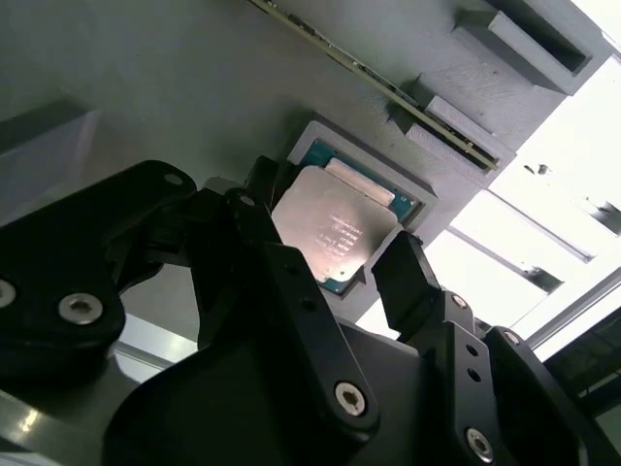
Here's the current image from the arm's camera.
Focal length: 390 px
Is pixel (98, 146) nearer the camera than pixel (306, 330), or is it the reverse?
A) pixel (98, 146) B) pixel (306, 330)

B

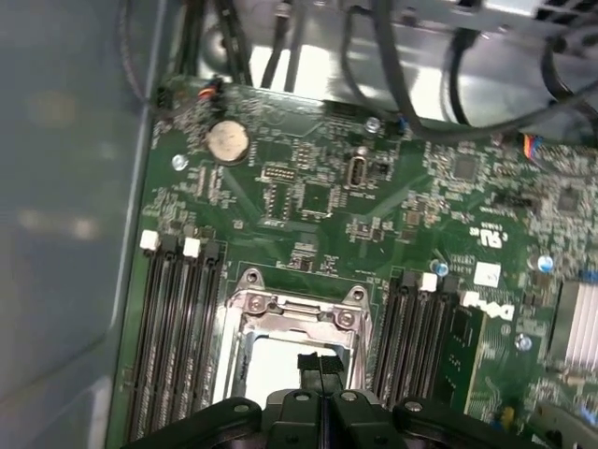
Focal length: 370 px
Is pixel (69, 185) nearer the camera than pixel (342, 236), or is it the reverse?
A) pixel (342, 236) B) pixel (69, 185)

B

